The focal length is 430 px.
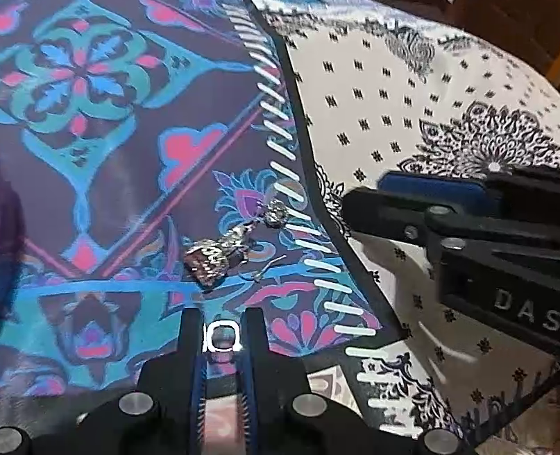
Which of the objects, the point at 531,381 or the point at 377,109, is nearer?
the point at 531,381

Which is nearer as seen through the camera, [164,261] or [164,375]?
[164,375]

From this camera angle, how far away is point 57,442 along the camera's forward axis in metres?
0.062

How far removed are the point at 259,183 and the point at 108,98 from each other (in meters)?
0.074

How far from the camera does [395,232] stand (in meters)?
0.152

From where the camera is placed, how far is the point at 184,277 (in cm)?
14.3

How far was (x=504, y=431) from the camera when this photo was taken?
0.144 meters

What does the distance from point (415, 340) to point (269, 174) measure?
9.2 cm

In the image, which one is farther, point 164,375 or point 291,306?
point 291,306

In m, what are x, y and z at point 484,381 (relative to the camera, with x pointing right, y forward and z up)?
(0.087, 0.156, -0.064)

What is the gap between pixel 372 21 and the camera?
0.279 metres

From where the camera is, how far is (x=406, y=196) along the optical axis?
0.502ft

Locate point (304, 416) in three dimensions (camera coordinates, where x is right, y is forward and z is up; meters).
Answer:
(0.005, 0.075, -0.035)

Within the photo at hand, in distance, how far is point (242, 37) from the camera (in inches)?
8.24

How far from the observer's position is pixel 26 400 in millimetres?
97

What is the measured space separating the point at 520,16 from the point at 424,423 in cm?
198.1

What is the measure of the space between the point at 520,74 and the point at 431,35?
76 mm
